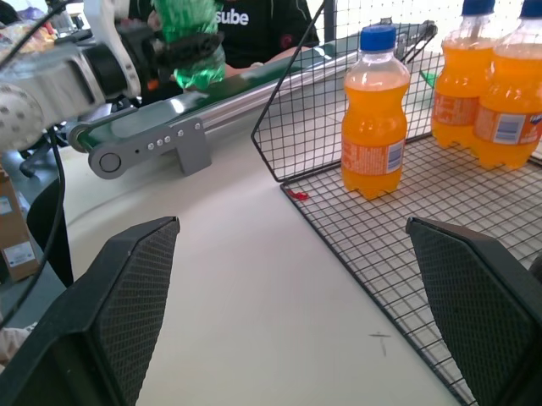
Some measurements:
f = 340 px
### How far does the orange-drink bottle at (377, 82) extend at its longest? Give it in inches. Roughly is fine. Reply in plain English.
I make the orange-drink bottle at (377, 82) about 6 inches.

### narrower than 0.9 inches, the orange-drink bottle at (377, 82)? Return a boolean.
False

